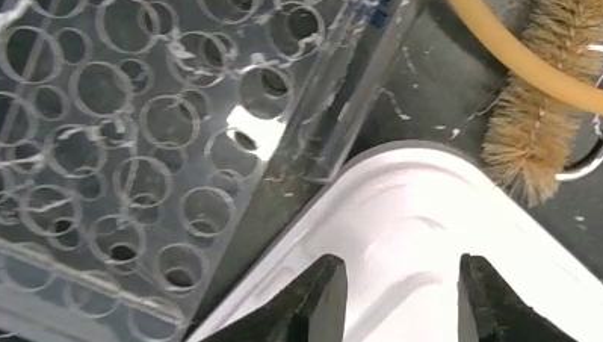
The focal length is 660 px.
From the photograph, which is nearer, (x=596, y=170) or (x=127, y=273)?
(x=596, y=170)

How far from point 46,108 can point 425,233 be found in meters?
0.124

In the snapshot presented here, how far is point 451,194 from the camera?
20.4cm

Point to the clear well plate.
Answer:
(115, 109)

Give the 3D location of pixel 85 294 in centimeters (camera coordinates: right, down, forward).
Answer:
(-6.9, 4.1, 23.1)

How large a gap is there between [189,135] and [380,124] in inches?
2.37

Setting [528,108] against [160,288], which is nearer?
[528,108]

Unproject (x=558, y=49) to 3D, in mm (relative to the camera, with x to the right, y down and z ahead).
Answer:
(76, -36, 185)

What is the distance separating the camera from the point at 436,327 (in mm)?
216

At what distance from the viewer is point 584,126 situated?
20.7cm

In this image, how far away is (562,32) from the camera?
0.184 metres

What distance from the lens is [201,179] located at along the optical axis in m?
0.221

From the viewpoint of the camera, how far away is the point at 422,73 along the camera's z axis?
0.208 meters

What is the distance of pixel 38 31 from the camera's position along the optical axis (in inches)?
8.51

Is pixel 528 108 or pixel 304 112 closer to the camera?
pixel 528 108

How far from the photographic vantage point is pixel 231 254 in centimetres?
22.7

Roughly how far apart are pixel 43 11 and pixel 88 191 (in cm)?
5.6

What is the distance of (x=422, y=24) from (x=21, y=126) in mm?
129
